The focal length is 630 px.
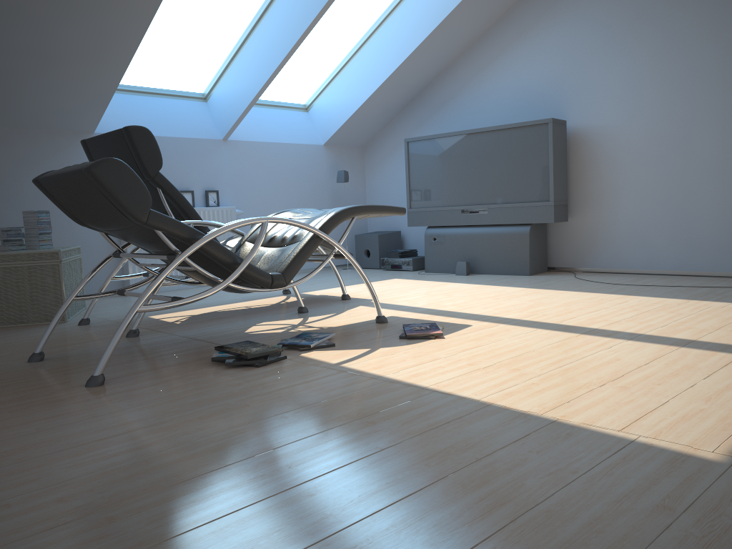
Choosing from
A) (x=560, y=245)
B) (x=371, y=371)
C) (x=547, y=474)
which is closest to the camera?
(x=547, y=474)

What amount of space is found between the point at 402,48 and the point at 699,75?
9.22 ft

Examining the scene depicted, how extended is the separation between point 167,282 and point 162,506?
257 cm

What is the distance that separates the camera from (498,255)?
20.4ft

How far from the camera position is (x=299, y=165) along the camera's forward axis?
7.36 m

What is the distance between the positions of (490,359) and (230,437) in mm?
1286

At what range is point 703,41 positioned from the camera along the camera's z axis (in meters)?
5.17

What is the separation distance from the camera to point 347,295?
4933 mm

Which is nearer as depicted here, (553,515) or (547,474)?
(553,515)

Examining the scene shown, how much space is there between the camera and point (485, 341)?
316 cm

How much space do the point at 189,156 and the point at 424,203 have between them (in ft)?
8.10

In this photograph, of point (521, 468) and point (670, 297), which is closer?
point (521, 468)

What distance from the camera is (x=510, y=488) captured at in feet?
4.92

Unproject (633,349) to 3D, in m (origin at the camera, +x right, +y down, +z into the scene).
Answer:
(1.20, 0.34, 2.83)

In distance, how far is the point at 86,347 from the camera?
3.49m

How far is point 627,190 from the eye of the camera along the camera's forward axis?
5.74 metres

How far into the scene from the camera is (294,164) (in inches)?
288

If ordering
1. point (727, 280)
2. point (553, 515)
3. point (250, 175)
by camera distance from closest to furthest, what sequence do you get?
point (553, 515) < point (727, 280) < point (250, 175)

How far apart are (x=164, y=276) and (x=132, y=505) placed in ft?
4.86

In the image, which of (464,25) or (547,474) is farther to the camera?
(464,25)

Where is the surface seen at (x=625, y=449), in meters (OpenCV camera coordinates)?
(0.69, 0.47, 1.70)

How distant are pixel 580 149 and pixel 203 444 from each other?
16.8 ft

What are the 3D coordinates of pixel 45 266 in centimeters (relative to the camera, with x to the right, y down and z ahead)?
(-222, -6, 439)
